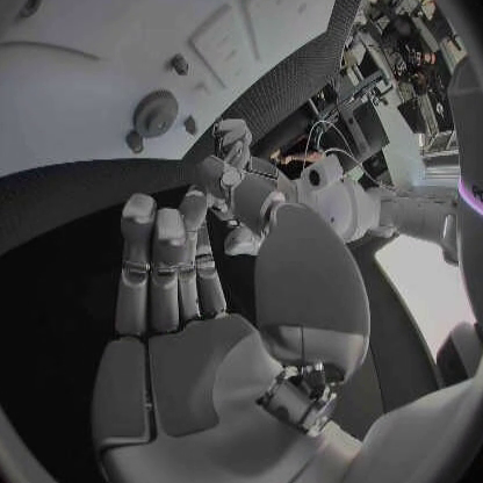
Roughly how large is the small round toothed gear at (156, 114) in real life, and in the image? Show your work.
Real size ≈ 4.6 cm
Endpoints: (156, 92), (156, 136)
Apparent size = 136 − 92 = 44 px
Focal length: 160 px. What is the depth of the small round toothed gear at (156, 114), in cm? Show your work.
Distance = focal length × real size / apparent size = 160 × 4.6 / 44 = 16.7 cm
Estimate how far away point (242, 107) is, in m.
0.32
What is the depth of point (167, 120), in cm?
17.3
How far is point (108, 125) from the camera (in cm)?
13.4
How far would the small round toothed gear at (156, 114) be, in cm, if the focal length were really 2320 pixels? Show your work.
Distance = focal length × real size / apparent size = 2320 × 4.6 / 44 = 242.5 cm
